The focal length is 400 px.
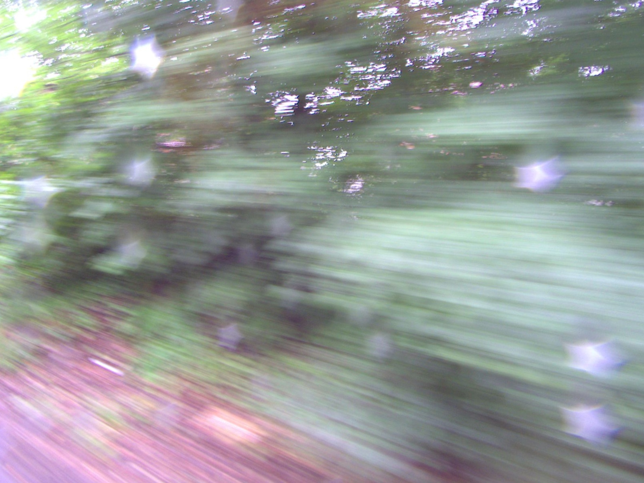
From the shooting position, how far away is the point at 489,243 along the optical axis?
6.26ft

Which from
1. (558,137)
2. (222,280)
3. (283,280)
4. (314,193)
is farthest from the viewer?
(283,280)

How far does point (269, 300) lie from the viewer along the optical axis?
366 centimetres

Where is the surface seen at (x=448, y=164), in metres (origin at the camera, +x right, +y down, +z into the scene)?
(0.90, -0.53, 2.92)

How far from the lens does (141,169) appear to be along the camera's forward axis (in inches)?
168

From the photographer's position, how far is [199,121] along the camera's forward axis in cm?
361

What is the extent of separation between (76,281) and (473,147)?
18.0 ft

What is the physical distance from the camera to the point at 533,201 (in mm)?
2154

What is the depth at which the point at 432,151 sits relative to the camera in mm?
3204

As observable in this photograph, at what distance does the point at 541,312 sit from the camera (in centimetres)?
158

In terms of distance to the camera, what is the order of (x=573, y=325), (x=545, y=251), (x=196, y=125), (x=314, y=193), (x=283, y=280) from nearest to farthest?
(x=573, y=325) < (x=545, y=251) < (x=314, y=193) < (x=196, y=125) < (x=283, y=280)

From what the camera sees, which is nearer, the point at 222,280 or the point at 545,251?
the point at 545,251

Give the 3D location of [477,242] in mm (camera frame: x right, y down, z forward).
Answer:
(744, 5, 1941)

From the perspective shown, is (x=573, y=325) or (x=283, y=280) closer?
(x=573, y=325)

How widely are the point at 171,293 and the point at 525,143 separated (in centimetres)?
402

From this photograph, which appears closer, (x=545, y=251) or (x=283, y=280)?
(x=545, y=251)

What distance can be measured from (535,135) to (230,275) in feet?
10.2

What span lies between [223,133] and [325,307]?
2.21 m

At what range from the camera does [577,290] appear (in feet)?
5.15

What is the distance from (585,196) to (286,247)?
2.56 metres

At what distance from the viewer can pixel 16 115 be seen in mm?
6925

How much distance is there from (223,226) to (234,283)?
2.13ft

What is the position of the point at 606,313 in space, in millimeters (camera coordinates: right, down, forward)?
(940, 231, 1358)
